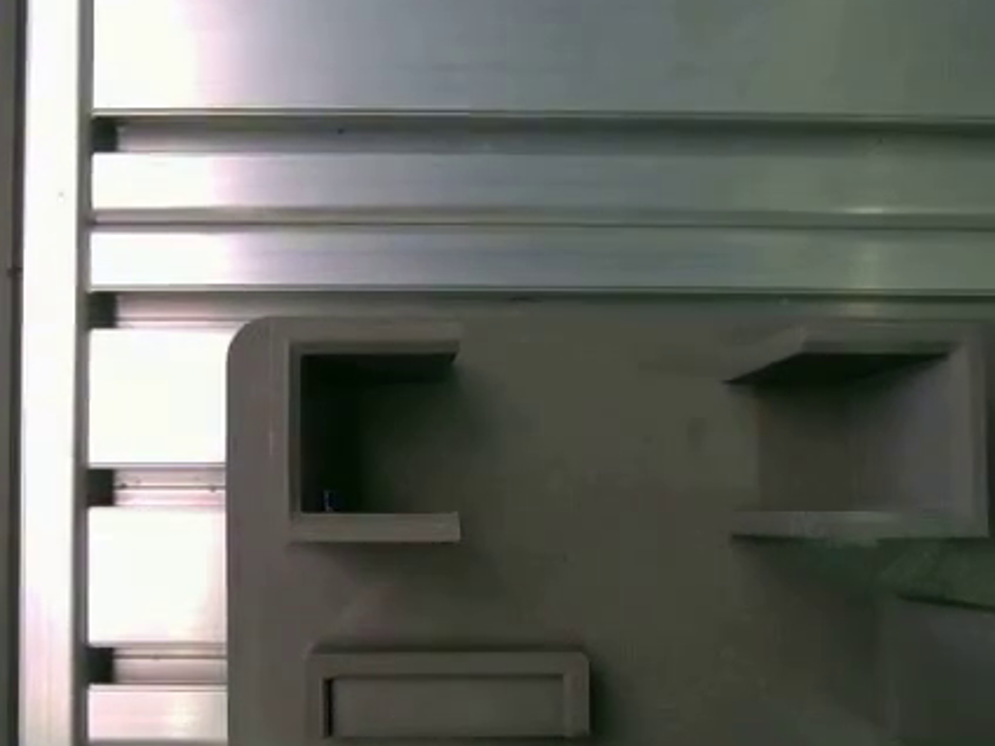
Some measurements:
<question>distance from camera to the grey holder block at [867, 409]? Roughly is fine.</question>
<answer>Approx. 0.19 meters.</answer>
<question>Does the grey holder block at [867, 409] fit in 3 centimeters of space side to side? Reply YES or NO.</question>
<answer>NO.</answer>
